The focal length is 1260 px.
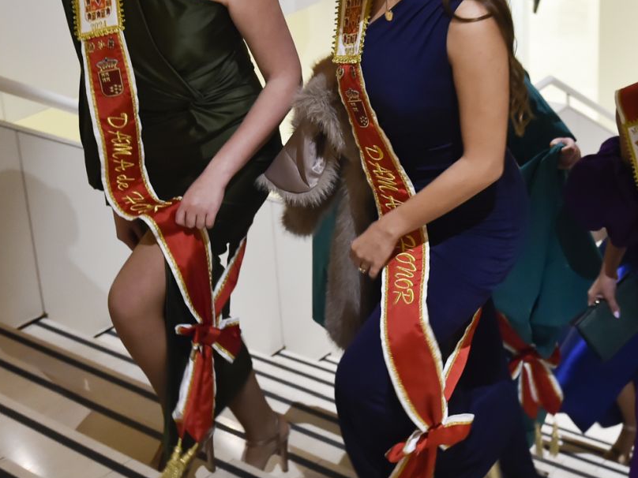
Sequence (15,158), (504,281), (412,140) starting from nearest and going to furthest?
(412,140)
(504,281)
(15,158)

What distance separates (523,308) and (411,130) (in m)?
0.98

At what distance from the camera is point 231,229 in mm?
3042

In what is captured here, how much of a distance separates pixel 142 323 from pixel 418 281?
0.71m

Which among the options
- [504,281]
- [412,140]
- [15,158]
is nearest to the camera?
[412,140]

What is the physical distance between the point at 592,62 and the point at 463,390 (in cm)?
1226

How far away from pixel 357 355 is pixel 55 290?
203cm

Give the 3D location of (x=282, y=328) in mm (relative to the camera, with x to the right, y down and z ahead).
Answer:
(-152, 375, 5357)

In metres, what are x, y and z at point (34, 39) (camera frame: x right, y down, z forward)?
(-1.09, -0.77, 4.87)

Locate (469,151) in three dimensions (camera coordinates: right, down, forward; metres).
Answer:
(0.31, -0.18, 2.55)

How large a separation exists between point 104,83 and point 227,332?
0.68 metres

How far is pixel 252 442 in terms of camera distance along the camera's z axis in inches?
135

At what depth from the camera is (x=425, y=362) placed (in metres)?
2.72

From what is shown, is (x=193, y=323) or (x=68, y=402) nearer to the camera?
(x=193, y=323)

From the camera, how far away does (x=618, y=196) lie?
3232 millimetres

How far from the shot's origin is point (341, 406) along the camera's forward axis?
9.33 ft

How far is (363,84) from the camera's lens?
2644 mm

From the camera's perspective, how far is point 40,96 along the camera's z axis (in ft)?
13.5

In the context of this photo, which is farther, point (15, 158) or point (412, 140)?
point (15, 158)

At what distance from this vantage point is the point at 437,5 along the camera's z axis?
2529 mm

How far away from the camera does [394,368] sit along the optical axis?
2.71 m

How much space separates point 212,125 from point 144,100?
0.16 m

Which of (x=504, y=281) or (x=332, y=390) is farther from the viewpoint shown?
(x=332, y=390)
